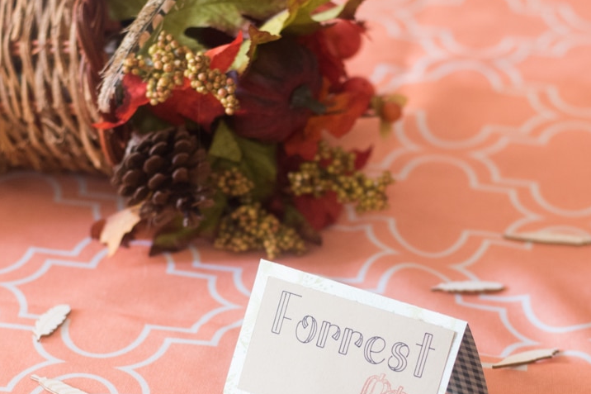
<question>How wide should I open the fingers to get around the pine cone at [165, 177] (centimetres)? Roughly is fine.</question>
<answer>Just about 5 centimetres.</answer>
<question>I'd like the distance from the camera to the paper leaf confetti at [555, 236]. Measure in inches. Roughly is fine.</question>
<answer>37 inches or so.</answer>
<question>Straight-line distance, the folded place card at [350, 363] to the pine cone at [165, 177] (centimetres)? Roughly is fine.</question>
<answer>Somewhere around 16 centimetres.</answer>
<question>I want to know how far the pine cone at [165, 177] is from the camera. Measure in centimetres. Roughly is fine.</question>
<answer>Approximately 84 centimetres.</answer>
